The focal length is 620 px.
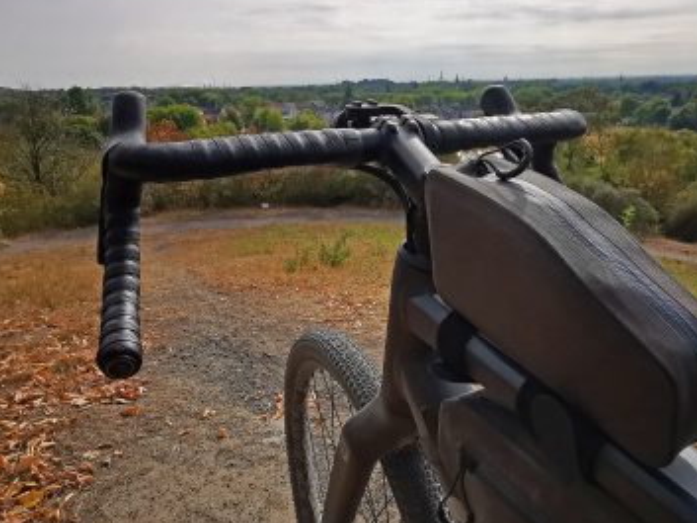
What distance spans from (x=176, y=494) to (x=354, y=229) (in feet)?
56.6

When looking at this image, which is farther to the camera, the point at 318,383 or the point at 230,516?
the point at 230,516

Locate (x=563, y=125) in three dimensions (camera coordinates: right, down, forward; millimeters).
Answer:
(600, -380, 1676)

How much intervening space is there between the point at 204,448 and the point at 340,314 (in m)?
3.55

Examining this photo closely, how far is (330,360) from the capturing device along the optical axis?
2.14 meters

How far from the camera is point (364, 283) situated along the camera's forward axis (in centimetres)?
1004

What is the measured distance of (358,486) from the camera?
5.91 feet

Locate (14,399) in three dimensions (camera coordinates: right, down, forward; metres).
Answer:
(-2.65, 1.09, 5.13)

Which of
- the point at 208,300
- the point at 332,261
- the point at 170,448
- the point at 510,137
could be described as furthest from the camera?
the point at 332,261

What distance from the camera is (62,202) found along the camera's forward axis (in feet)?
84.9

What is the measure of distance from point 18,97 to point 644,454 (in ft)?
110

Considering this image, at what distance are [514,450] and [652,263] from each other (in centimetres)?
35

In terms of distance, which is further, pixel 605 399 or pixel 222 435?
pixel 222 435

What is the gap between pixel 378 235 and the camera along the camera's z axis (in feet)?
62.2

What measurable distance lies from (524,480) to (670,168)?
39.3m

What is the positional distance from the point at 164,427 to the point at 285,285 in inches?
204

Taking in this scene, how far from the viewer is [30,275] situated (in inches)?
470

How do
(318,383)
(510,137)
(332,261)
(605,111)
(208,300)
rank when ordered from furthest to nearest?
(605,111)
(332,261)
(208,300)
(318,383)
(510,137)

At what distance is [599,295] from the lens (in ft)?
2.40

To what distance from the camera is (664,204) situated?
3248 centimetres

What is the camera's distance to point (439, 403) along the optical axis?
1287mm

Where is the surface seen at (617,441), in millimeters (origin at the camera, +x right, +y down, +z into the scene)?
(332, 220, 771)

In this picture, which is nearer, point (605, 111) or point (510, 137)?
point (510, 137)
